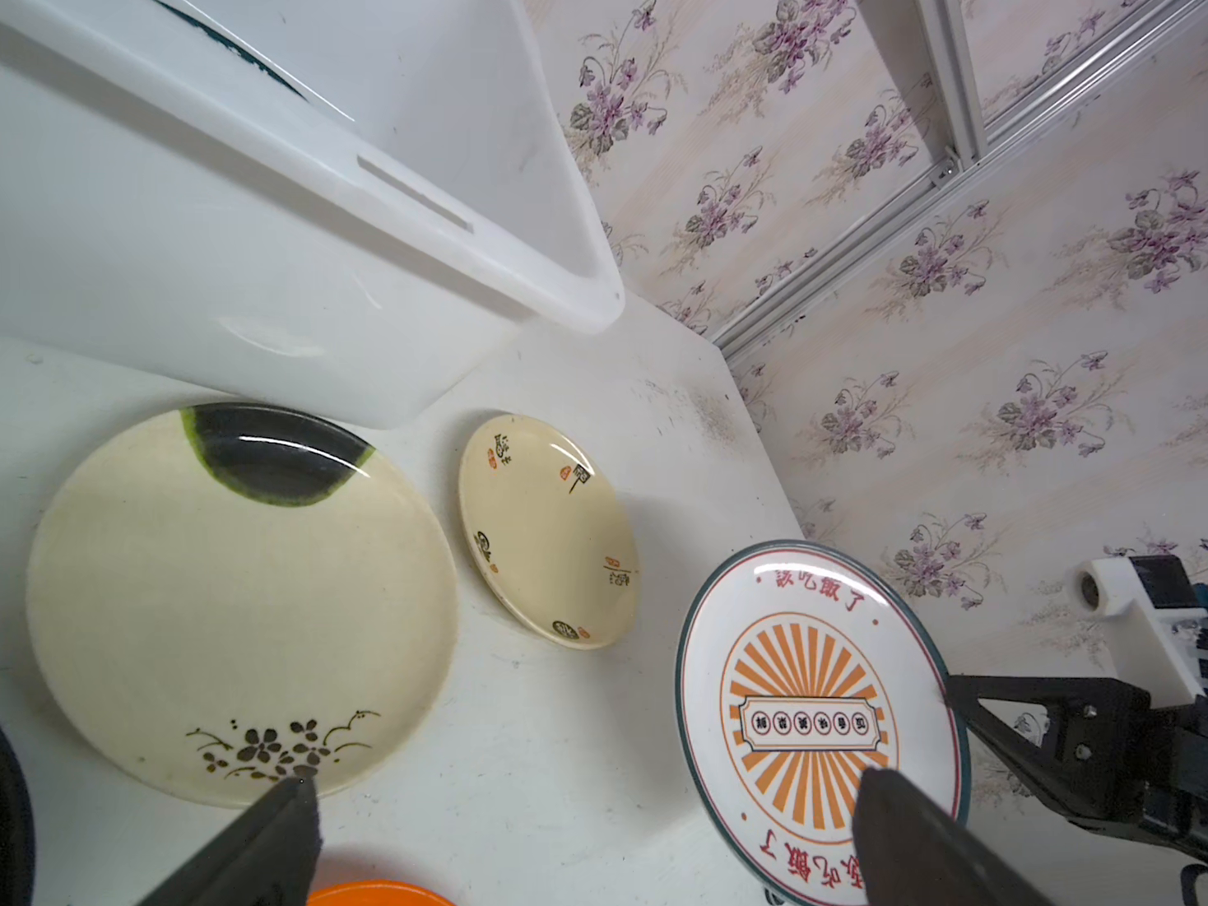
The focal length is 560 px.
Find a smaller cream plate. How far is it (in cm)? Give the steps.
Pixel: (545, 519)
Endpoints: (491, 420), (604, 645)
Size in pixels = √((604 - 491)² + (645 - 420)²) = 252 px
Physical size ≈ 15.1 cm
Distance from the camera = focal length · physical size / size in pixels = 560 · 15.1 / 252 = 33.6 cm
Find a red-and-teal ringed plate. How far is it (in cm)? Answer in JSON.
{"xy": [813, 670], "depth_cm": 32.1}
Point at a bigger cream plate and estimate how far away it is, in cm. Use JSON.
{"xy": [243, 611], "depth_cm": 21.3}
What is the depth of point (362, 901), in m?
0.18
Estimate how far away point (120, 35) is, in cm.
11.2
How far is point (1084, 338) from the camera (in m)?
0.66
